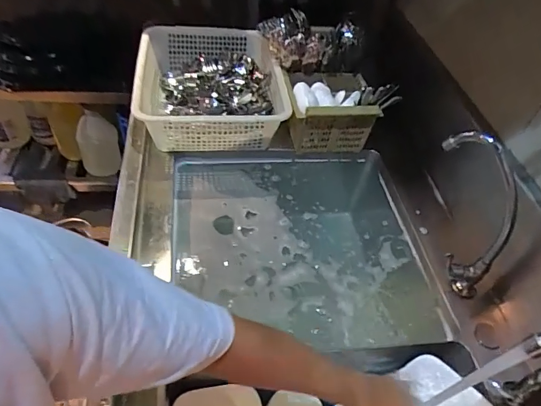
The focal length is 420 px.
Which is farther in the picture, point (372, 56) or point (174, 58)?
point (174, 58)

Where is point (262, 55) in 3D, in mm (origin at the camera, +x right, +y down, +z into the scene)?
(-22, -421, 1186)

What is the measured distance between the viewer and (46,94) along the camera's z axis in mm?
1371

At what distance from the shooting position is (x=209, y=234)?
2.953 ft

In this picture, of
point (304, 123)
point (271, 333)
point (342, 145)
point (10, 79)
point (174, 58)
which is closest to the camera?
point (271, 333)

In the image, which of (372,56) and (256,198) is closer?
(256,198)

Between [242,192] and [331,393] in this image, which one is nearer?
[331,393]

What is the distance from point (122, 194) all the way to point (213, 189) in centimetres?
23.6

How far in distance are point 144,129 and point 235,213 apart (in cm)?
28.5

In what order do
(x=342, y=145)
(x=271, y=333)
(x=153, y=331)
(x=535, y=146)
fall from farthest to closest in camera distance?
(x=342, y=145), (x=535, y=146), (x=271, y=333), (x=153, y=331)

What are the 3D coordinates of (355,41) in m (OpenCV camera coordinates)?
(0.216, -0.409, 1.057)

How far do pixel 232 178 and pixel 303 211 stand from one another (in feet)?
0.64

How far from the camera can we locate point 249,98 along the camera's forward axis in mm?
1080

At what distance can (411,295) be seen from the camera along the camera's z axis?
0.82m

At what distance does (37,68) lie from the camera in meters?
1.38

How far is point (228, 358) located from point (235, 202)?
21.02 inches

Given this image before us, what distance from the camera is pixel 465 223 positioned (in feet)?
3.11

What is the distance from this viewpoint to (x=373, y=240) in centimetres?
91.7

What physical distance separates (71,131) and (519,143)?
5.095 ft

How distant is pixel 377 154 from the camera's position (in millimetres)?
1094

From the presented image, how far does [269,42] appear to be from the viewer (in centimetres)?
112.2

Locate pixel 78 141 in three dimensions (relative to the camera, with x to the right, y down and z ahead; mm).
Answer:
(-781, -251, 1691)

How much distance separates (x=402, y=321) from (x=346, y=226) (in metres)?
0.25
